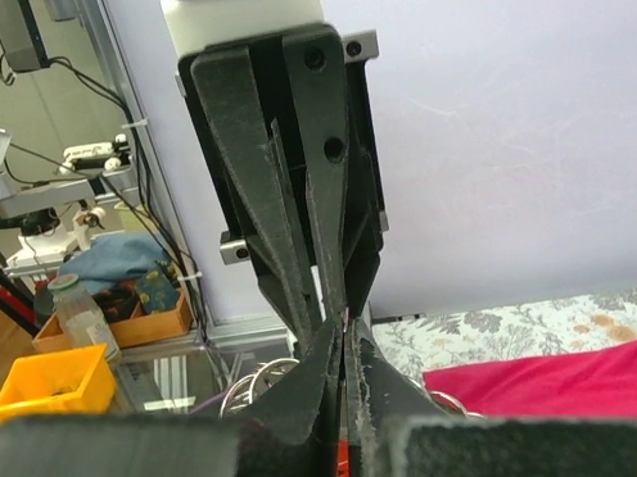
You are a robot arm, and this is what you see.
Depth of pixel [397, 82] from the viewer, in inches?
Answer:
roughly 29.2 inches
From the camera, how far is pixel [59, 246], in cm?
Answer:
roughly 133.0 centimetres
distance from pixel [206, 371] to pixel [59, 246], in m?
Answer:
roughly 0.738 metres
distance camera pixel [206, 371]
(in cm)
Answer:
roughly 80.8 centimetres
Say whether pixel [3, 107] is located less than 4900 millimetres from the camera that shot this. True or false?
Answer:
true
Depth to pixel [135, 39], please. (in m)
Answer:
roughly 0.729 metres
